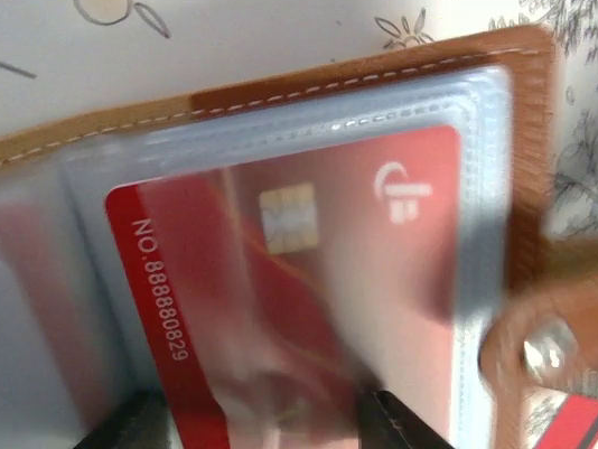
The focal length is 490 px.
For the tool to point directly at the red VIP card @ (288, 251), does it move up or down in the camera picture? up
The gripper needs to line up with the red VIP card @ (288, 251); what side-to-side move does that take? 0.4 cm right
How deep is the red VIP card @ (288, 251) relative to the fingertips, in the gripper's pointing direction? 0.9 cm
